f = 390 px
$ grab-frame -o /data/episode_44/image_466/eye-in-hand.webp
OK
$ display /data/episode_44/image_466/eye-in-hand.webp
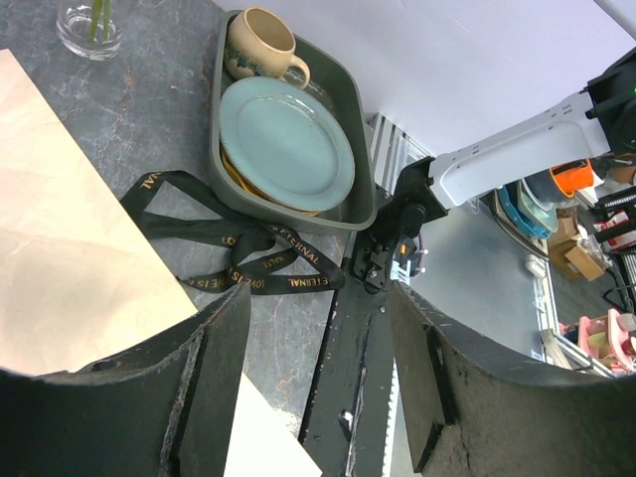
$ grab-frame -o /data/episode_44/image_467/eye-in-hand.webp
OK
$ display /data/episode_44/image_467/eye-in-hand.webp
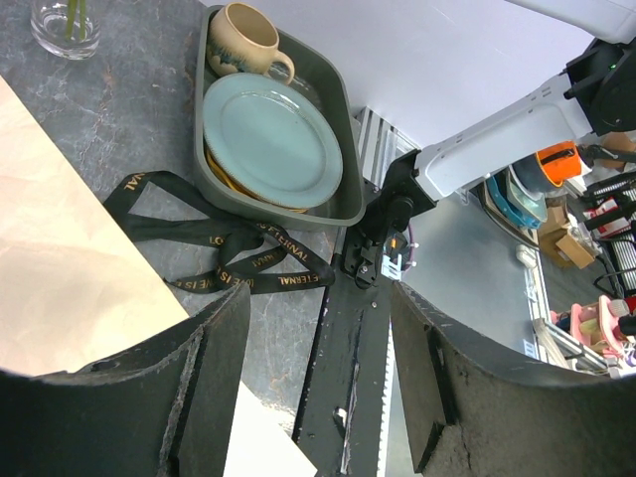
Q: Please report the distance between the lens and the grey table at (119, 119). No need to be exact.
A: 47 cm.
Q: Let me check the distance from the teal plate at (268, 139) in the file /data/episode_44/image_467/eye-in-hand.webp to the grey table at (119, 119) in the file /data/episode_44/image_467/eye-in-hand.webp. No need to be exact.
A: 19 cm.
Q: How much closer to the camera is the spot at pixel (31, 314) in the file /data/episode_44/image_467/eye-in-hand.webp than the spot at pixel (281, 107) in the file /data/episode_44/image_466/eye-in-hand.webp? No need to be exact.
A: 25 cm.
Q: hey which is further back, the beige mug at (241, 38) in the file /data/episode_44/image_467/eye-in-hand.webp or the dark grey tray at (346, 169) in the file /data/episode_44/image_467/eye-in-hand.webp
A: The dark grey tray.
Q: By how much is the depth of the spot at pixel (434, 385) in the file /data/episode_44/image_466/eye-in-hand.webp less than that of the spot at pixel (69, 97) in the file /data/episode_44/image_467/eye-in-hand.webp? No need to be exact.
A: 35 cm.
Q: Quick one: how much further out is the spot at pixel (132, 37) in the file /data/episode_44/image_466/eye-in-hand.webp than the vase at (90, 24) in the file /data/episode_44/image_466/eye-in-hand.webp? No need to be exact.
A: 7 cm.
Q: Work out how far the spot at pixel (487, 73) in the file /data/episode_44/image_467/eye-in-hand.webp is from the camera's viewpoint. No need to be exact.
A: 73 cm.
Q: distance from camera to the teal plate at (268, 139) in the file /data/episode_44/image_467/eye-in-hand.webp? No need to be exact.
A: 56 cm.
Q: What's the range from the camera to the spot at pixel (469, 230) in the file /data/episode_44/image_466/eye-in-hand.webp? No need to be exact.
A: 83 cm.
